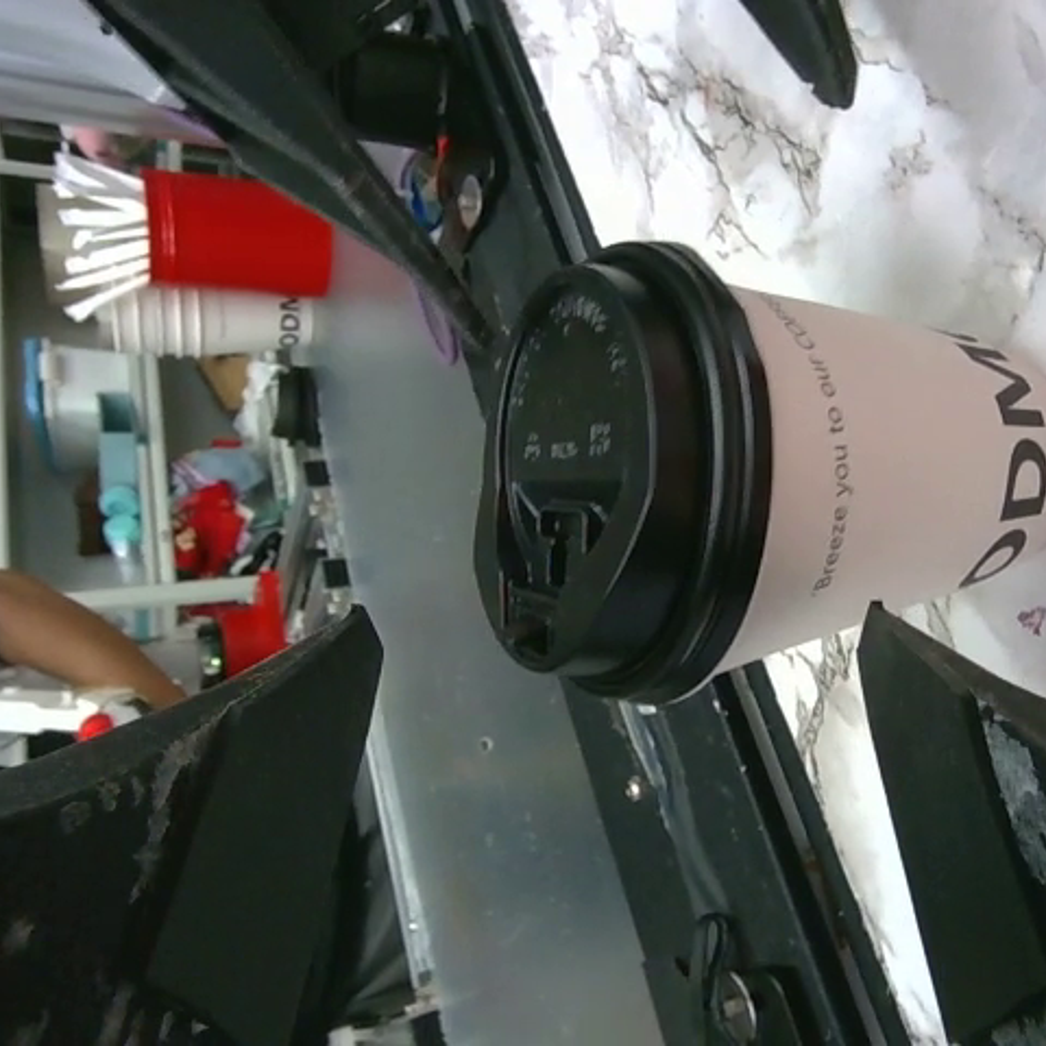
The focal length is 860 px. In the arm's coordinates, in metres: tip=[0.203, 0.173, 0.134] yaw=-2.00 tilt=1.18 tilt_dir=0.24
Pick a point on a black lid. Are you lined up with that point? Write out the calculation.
Black lid: pixel (628, 445)
Spot straight below the gripper: (623, 639)
Offset right in the image: about 0.002 m
Offset up in the image: about 0.033 m
Image right, in the arm's axes = (cos(yaw), sin(yaw)) = (cos(-2.00), sin(-2.00)) = (-0.416, -0.909)
Image up, in the arm's axes = (-sin(yaw), cos(yaw)) = (0.909, -0.416)
Move = offset right * image right + offset up * image up = 0.002 * (-0.416, -0.909) + 0.033 * (0.909, -0.416) = (0.029, -0.016) m
Target = tip + move = (0.203, 0.173) + (0.029, -0.016) = (0.232, 0.157) m
Distance to move = sqrt(0.029^2 + (-0.016)^2) = 0.033 m
Lined up (within 0.02 m)? 0.033 >= 0.02, so no
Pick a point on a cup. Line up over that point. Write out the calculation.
Cup: pixel (728, 467)
Spot straight below the gripper: (623, 639)
Offset right in the image: about 0.017 m
Offset up in the image: about 0.030 m
Image right, in the arm's axes = (cos(yaw), sin(yaw)) = (cos(-2.00), sin(-2.00)) = (-0.416, -0.909)
Image up, in the arm's axes = (-sin(yaw), cos(yaw)) = (0.909, -0.416)
Move = offset right * image right + offset up * image up = 0.017 * (-0.416, -0.909) + 0.030 * (0.909, -0.416) = (0.020, -0.028) m
Target = tip + move = (0.203, 0.173) + (0.020, -0.028) = (0.223, 0.145) m
Distance to move = sqrt(0.020^2 + (-0.028)^2) = 0.034 m
Already lined up (within 0.02 m)? 0.034 >= 0.02, so no
